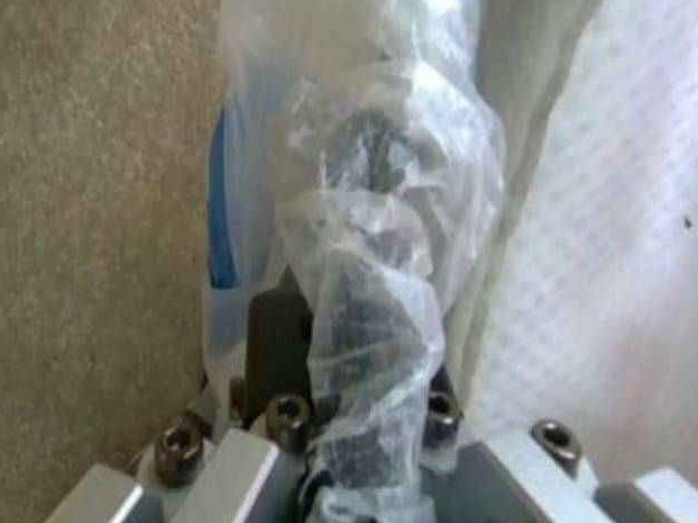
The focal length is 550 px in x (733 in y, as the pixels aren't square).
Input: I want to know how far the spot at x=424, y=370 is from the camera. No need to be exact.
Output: roughly 0.10 meters
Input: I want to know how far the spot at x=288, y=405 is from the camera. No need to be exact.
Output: roughly 0.10 meters
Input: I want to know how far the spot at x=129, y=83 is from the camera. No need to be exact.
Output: roughly 0.38 meters
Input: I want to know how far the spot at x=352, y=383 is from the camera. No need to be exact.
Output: roughly 0.10 meters
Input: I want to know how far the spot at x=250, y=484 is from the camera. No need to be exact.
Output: roughly 0.08 meters
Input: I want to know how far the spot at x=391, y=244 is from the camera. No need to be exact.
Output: roughly 0.11 meters
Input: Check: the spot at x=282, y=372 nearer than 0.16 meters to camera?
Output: yes
